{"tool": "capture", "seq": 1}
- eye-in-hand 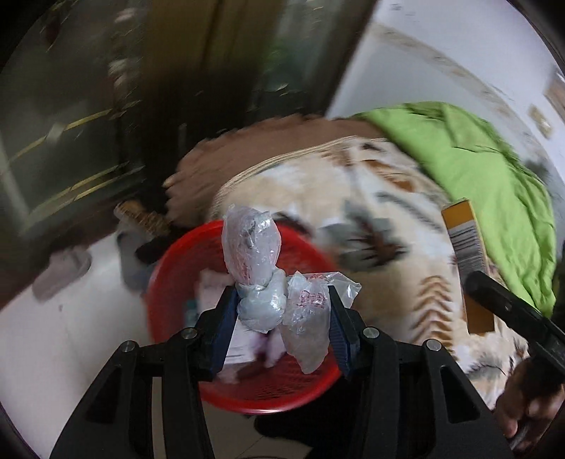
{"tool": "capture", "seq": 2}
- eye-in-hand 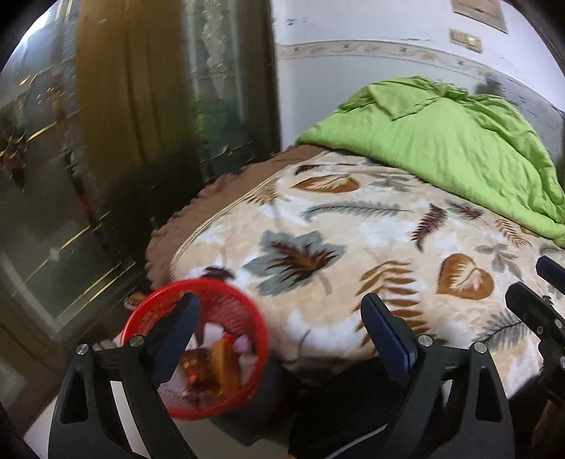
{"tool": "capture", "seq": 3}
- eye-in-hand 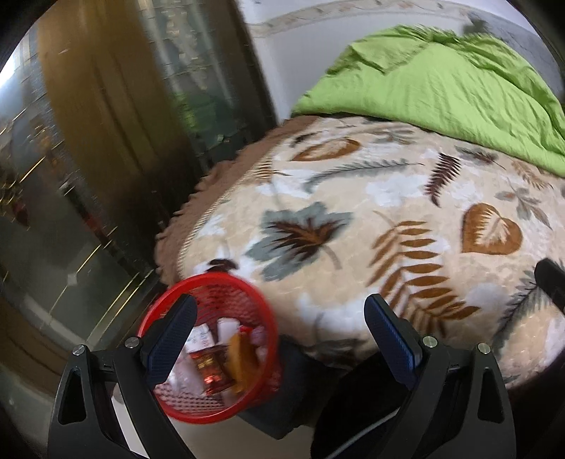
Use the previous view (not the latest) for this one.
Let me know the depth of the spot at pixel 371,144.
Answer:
About 25.2 inches.
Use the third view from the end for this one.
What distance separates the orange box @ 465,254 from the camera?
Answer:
About 4.2 inches.
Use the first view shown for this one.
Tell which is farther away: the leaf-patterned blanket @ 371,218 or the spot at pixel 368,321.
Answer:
The leaf-patterned blanket @ 371,218.
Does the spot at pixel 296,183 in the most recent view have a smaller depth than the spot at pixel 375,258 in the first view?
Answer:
Nope.
